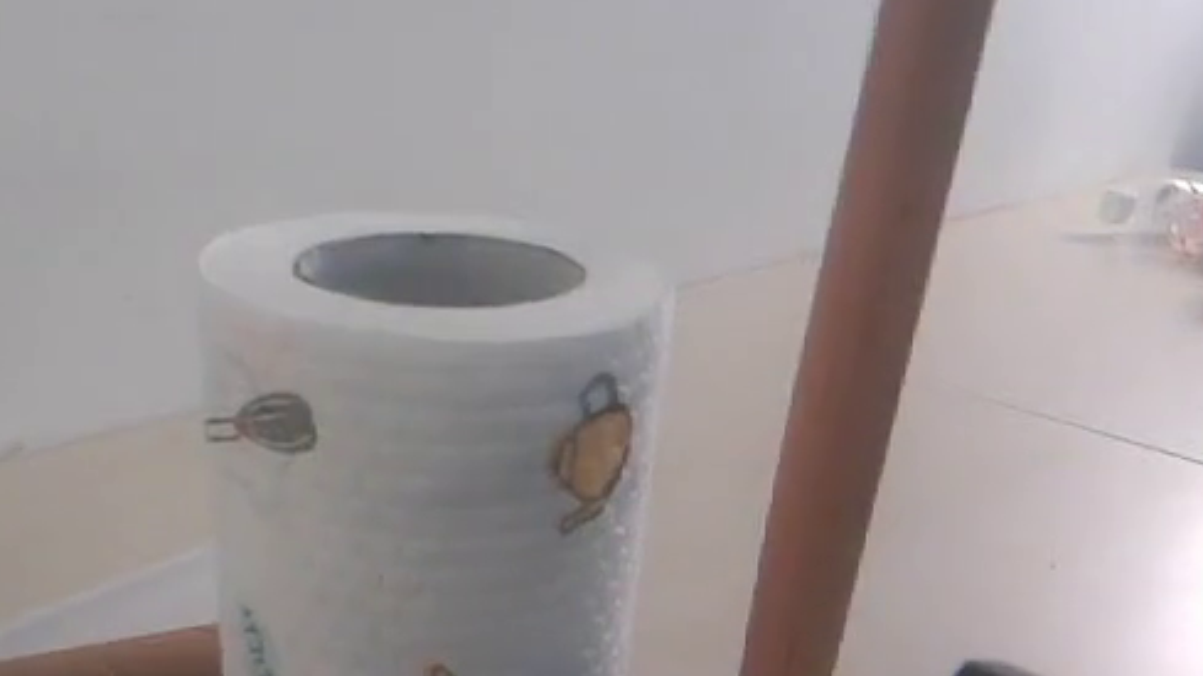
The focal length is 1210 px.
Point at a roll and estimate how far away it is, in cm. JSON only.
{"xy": [434, 384], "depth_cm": 17.7}
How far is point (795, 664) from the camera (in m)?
0.350
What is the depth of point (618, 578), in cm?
21.0
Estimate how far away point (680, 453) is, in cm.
75.6
